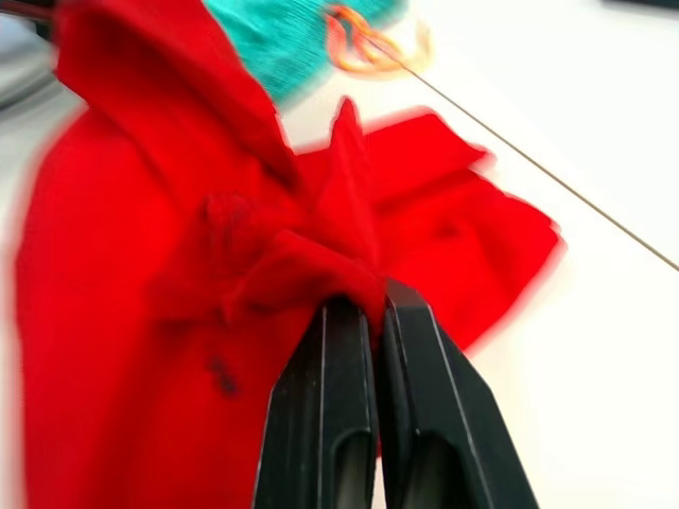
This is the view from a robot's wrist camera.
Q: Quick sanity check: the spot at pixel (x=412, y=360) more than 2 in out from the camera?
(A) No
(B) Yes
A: (B) Yes
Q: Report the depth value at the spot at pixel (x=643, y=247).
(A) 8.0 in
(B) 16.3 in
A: (A) 8.0 in
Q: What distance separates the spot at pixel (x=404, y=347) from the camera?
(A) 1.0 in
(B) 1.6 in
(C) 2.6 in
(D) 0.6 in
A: (C) 2.6 in
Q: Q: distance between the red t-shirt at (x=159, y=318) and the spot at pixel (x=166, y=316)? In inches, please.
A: 0.1 in
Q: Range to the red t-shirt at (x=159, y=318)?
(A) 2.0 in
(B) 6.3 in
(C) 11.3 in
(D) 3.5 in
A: (B) 6.3 in
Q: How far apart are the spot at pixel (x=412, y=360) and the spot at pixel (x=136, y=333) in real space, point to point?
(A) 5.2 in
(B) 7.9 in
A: (A) 5.2 in
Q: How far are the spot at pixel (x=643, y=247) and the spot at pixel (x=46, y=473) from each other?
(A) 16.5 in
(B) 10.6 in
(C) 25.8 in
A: (B) 10.6 in
